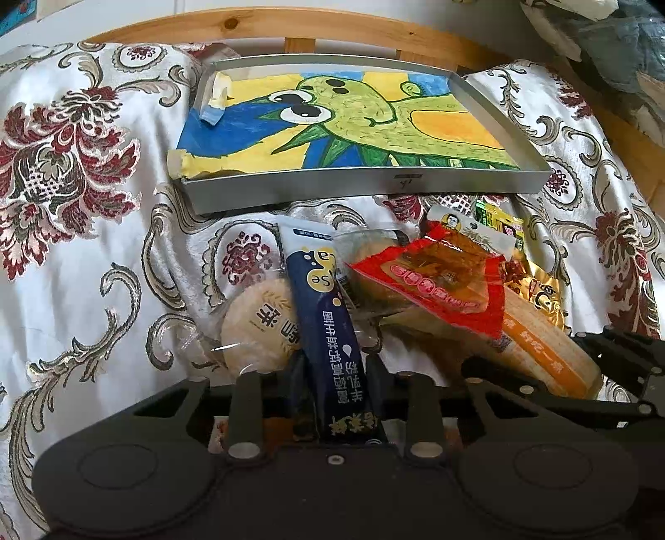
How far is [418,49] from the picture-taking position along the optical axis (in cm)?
39.2

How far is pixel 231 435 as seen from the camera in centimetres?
6.4

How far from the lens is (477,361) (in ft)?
0.49

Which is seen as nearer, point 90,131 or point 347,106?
point 90,131

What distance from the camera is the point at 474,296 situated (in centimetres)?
15.2

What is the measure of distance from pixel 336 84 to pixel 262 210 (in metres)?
0.24

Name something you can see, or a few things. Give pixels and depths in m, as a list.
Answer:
- dark blue stick pack (333, 332): 0.158 m
- tray (362, 187): 0.232 m
- round rice cracker (260, 328): 0.157 m

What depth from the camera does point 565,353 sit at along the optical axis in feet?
0.43

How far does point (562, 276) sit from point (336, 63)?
0.38 metres

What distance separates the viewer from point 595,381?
4.63 inches

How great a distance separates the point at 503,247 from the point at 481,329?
0.477 feet

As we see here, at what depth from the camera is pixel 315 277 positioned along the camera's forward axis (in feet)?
0.57

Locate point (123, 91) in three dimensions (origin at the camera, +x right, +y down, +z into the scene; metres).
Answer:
(-0.199, -0.183, 0.197)

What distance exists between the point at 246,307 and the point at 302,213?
8.6 cm

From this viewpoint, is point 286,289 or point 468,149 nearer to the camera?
point 286,289

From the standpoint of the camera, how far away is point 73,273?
147mm

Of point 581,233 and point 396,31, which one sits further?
point 396,31

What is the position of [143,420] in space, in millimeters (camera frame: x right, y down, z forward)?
(-50, 34, 63)
